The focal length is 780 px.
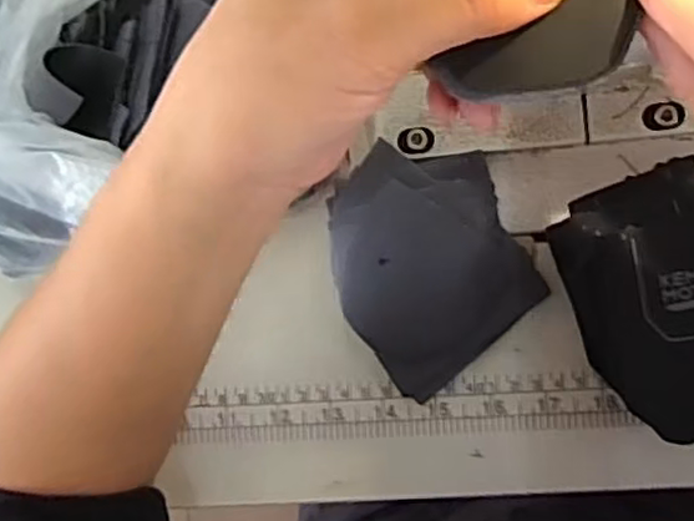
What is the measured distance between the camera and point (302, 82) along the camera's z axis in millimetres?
182

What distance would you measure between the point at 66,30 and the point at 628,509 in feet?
1.266

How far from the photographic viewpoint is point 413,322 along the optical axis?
1.147ft

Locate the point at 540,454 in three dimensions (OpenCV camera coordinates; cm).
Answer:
(8.8, 8.9, 34.9)

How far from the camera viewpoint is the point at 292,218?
382 mm

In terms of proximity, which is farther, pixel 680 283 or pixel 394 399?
pixel 394 399

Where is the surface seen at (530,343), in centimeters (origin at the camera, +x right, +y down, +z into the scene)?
(8.5, 3.8, 35.4)

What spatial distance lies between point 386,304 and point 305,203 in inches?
2.63

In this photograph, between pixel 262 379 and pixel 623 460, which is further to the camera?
pixel 262 379

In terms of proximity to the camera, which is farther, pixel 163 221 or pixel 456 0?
pixel 163 221

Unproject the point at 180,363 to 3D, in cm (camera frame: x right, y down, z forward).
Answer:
(-5.7, 3.5, 27.6)

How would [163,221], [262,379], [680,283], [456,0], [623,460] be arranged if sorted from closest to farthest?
[456,0], [163,221], [680,283], [623,460], [262,379]

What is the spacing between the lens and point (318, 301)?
37.9cm

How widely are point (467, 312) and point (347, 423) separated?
0.260ft

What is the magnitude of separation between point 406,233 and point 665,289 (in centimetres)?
11.5

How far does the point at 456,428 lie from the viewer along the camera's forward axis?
358mm

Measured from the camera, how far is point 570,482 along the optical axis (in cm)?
34.4

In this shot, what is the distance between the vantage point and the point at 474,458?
354mm

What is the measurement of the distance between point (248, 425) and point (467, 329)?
0.382 ft

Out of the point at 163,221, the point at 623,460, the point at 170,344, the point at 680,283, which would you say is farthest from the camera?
the point at 623,460

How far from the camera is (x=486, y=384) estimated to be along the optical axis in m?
0.358

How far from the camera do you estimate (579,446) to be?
34.4 cm

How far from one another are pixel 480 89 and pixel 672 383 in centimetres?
16.2
